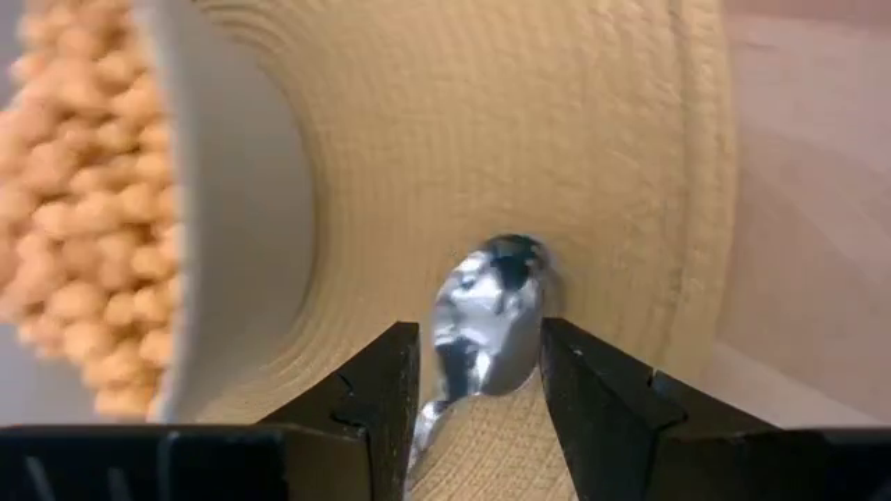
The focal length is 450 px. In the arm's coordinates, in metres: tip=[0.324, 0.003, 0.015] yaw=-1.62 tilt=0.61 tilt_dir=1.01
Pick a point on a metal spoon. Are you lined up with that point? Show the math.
Metal spoon: at (490, 298)
Spot straight below the gripper: (492, 326)
Error right in the image ~ -0.001 m
Error up in the image ~ 0.007 m
Image right, in the arm's axes = (cos(yaw), sin(yaw)) = (cos(-1.62), sin(-1.62)) = (-0.049, -0.999)
Image up, in the arm's axes = (-sin(yaw), cos(yaw)) = (0.999, -0.049)
Move = error right * image right + error up * image up = -0.001 * (-0.049, -0.999) + 0.007 * (0.999, -0.049) = (0.007, 0.001) m
Target = tip + move = (0.324, 0.003) + (0.007, 0.001) = (0.331, 0.004) m
Length of the move = sqrt(0.007**2 + 0.001**2) = 0.007 m
Lined up (within 0.02 m)? 0.007 < 0.02, so yes
